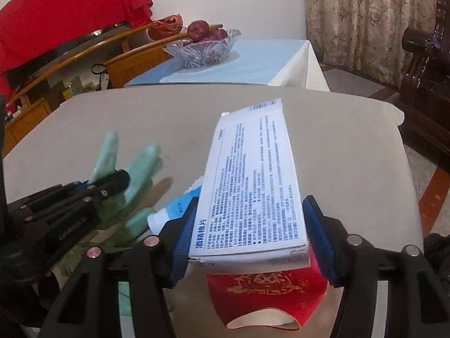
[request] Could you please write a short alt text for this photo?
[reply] Robot gripper holding a printed box above a table
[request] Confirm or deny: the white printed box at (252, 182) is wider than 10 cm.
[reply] Nope.
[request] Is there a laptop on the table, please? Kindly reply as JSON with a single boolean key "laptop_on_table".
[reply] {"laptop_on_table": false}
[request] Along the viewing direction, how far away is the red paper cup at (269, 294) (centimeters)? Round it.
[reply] 10 cm.
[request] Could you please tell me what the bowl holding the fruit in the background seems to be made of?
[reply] Clear glass or clear plastic
